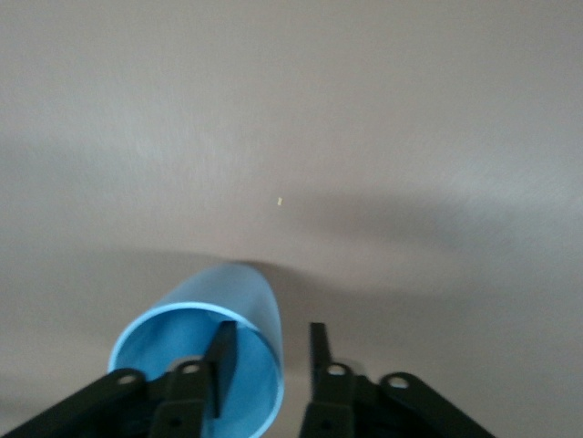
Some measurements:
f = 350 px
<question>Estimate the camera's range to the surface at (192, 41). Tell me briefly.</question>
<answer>About 0.241 meters.</answer>
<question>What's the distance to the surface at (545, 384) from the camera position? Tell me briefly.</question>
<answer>Maybe 0.266 meters.</answer>
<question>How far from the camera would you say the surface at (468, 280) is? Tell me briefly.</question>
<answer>0.258 meters from the camera.</answer>
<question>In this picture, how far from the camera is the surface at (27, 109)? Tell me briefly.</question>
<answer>I'd say 0.248 meters.</answer>
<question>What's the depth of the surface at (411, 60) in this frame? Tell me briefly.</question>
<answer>Around 0.241 meters.</answer>
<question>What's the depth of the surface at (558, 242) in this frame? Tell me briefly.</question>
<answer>Maybe 0.254 meters.</answer>
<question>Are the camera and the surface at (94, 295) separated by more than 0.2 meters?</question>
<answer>Yes</answer>
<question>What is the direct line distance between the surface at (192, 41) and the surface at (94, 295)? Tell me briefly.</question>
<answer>0.197 meters</answer>
